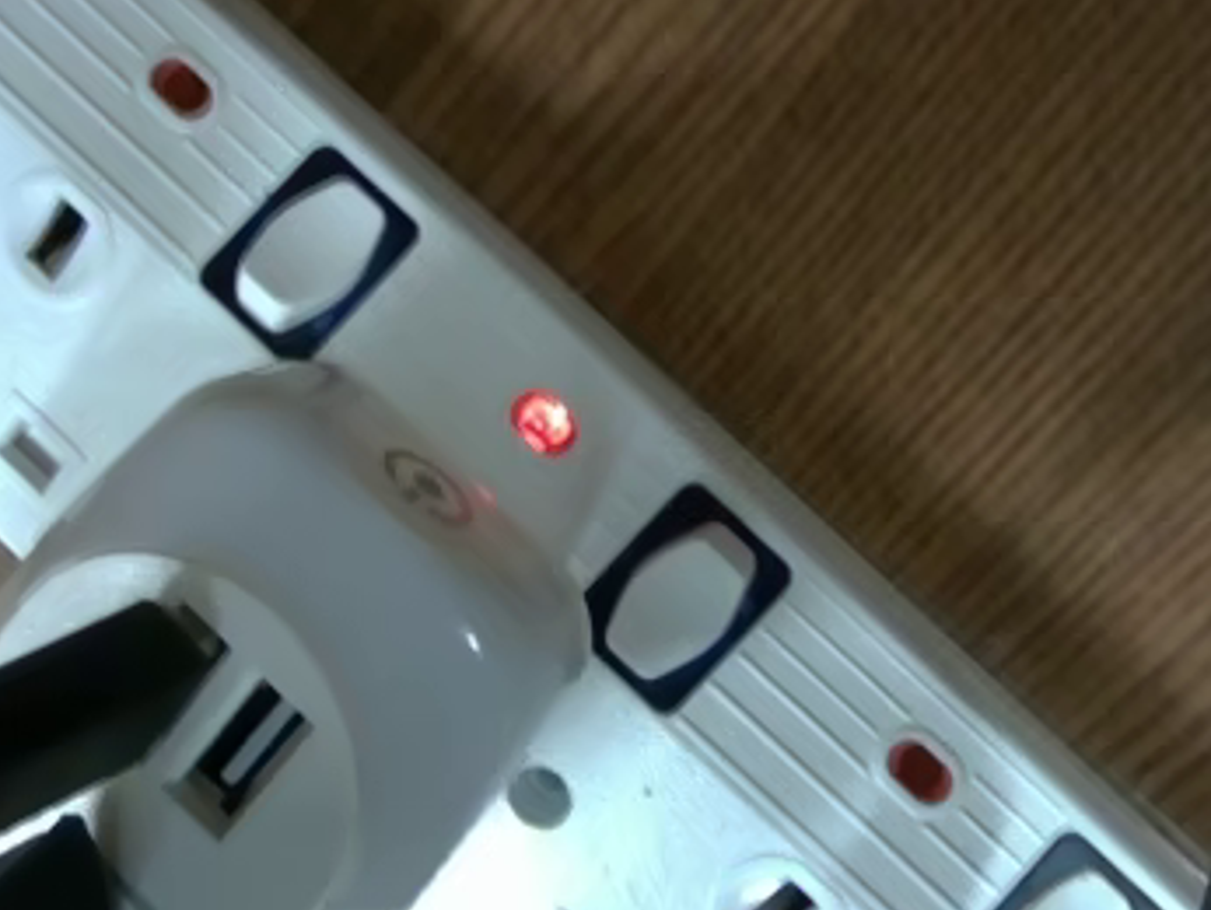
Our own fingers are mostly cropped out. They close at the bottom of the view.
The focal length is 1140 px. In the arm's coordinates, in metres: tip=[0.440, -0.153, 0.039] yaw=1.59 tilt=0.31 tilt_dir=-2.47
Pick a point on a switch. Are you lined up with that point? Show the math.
Switch: at (677, 603)
Going straight down, the gripper lands at: (701, 763)
Gap right in the picture ≈ -0.003 m
Gap up in the picture ≈ 0.017 m
Picture right, in the arm's axes = (cos(yaw), sin(yaw)) = (cos(1.59), sin(1.59)) = (-0.019, 1.000)
Picture up, in the arm's axes = (-sin(yaw), cos(yaw)) = (-1.000, -0.019)
Move = gap right × picture right + gap up × picture up = -0.003 × (-0.019, 1.000) + 0.017 × (-1.000, -0.019) = (-0.017, -0.003) m
Goal = tip + move = (0.440, -0.153) + (-0.017, -0.003) = (0.423, -0.156) m
Length of the move = √((-0.017)² + (-0.003)²) = 0.017 m
Lined up (within 0.02 m)? 0.017 < 0.02, so yes
